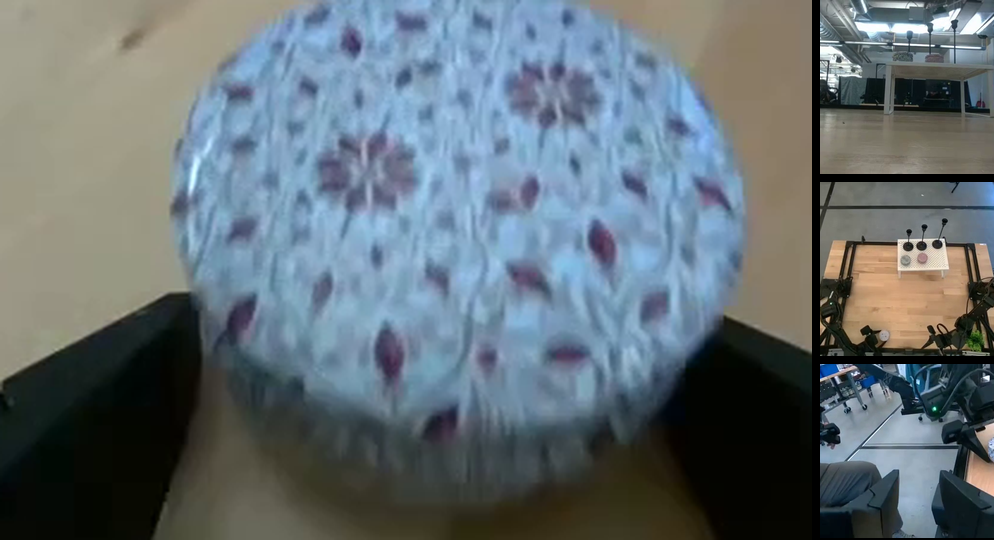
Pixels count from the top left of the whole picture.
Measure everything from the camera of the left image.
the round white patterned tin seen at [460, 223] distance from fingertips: 3.5 cm
